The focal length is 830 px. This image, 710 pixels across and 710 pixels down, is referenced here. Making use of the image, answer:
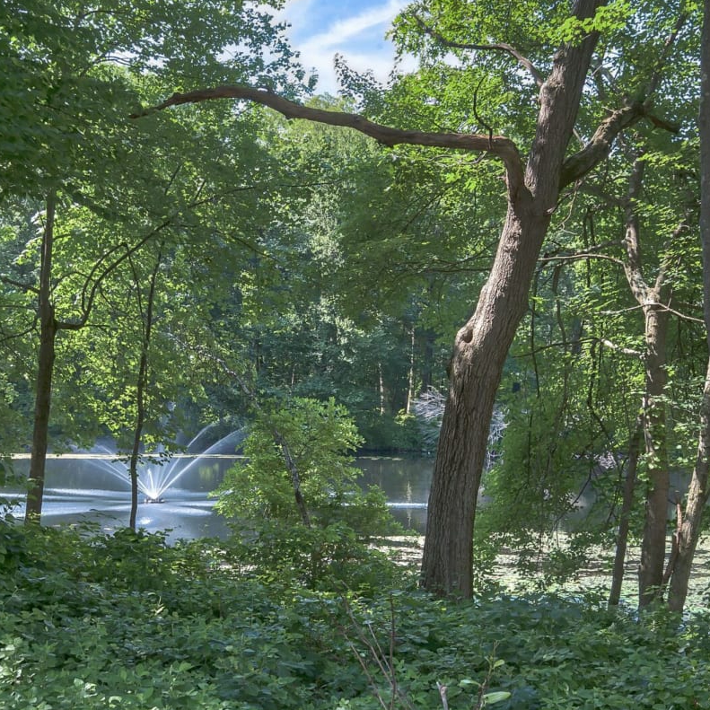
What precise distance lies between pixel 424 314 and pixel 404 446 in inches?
1110

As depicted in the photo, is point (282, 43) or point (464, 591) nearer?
point (464, 591)

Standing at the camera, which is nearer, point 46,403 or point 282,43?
point 46,403

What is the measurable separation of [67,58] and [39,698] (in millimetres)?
5550

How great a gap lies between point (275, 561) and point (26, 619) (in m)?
4.37

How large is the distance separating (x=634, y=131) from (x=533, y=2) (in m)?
1.94

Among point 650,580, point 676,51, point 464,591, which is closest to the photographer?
point 464,591

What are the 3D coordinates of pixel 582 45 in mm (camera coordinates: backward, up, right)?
(-7098, 2631, 1939)

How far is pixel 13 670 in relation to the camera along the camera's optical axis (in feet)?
9.70

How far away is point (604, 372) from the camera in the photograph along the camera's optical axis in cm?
1209

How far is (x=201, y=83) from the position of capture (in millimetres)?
9614

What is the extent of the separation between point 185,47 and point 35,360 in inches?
212

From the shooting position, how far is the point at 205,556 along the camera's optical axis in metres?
7.74

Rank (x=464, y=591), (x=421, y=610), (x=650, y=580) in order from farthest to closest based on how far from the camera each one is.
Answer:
(x=650, y=580), (x=464, y=591), (x=421, y=610)

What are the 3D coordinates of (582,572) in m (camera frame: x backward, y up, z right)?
(-15.35, -4.06, 4.26)

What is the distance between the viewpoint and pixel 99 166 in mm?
7043

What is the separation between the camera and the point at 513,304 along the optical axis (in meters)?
6.91

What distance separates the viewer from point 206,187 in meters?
10.4

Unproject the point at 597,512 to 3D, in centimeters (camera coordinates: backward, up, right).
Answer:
(-1296, -248, 382)

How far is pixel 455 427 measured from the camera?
692 centimetres

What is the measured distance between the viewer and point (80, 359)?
40.9 ft

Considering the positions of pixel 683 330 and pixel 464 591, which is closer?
pixel 464 591

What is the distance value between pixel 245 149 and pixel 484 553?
6.74 m
